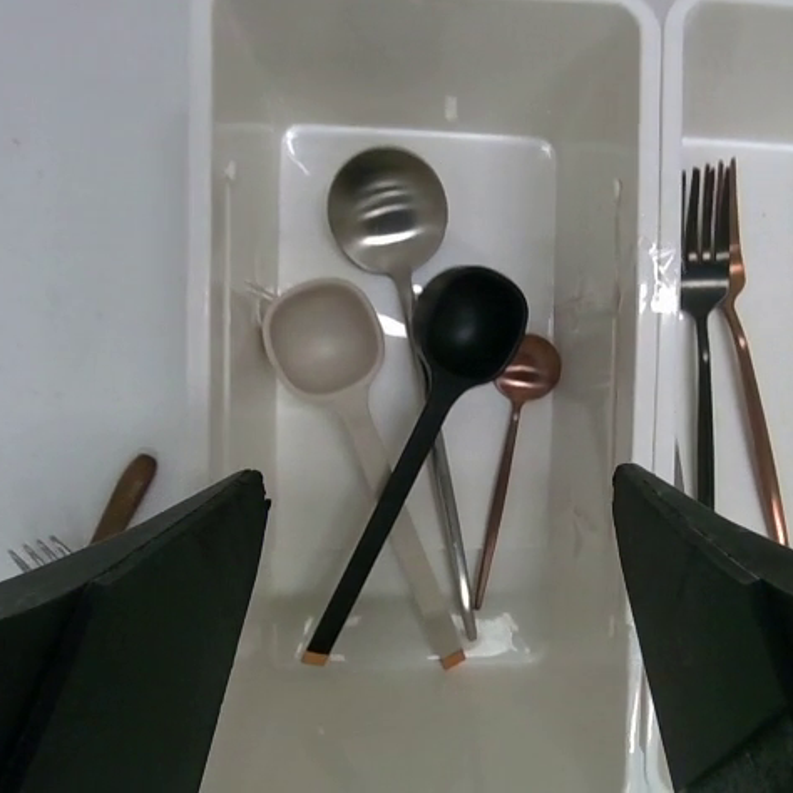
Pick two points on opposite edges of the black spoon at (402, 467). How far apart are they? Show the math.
True size: about 17.2 cm
Endpoints: (314, 662), (492, 269)
Size in pixels = sqrt((492 - 314)^2 + (662 - 269)^2) = 431 px
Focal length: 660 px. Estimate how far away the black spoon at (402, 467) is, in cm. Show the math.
Distance = focal length * true size / size in pixels = 660 * 17.2 / 431 = 26.3 cm
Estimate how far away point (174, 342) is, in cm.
28.2
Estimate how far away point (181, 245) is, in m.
0.28
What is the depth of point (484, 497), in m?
0.29
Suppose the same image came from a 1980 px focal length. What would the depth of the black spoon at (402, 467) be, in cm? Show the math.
Distance = focal length * true size / size in pixels = 1980 * 17.2 / 431 = 79.0 cm
